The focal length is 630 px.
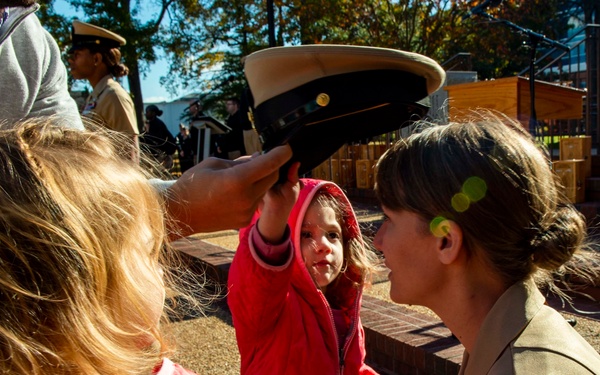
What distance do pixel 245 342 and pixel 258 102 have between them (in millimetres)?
1173

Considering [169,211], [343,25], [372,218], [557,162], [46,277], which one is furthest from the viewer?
[343,25]

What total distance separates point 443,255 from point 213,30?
2126 cm

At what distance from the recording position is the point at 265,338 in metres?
2.54

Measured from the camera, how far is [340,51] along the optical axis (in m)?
1.64

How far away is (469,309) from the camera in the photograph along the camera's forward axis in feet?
5.51

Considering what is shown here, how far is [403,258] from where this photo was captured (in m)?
1.78

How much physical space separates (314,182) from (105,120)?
276cm

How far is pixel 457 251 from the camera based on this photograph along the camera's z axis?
1666 mm

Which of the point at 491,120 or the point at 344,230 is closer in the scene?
the point at 491,120

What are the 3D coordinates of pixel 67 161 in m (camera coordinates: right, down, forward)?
(-0.45, -0.05, 1.20)

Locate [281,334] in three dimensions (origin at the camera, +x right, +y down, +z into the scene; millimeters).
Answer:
(-75, 595, 2537)

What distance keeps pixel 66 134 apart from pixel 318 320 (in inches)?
64.4

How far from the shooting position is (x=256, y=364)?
255cm

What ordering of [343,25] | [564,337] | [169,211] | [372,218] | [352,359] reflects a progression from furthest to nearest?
1. [343,25]
2. [372,218]
3. [352,359]
4. [169,211]
5. [564,337]

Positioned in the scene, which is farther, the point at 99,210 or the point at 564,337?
the point at 564,337

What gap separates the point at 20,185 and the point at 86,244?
6.0 inches

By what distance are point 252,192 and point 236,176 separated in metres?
0.09

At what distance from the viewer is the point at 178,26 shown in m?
21.8

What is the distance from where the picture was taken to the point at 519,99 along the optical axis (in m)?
5.46

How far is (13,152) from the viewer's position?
115 cm

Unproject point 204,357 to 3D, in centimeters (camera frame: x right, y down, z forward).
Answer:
(-68, 121, 447)

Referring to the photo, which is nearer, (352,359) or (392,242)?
(392,242)
